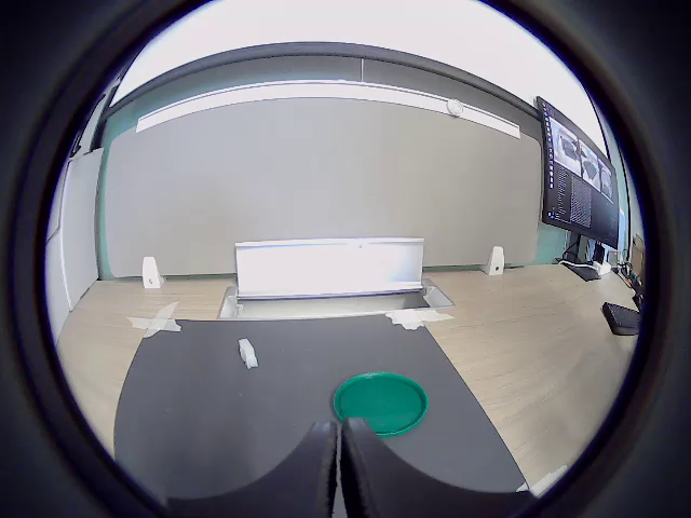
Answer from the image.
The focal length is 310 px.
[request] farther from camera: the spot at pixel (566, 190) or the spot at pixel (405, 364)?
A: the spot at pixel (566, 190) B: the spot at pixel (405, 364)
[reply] A: the spot at pixel (566, 190)
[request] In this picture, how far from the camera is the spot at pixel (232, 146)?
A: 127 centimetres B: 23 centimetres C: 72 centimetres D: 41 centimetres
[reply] D: 41 centimetres
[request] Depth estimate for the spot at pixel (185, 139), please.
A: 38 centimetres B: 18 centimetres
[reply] A: 38 centimetres
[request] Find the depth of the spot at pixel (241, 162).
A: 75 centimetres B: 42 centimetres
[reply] B: 42 centimetres
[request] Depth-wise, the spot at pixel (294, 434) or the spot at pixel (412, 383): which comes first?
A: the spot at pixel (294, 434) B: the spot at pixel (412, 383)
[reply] A: the spot at pixel (294, 434)
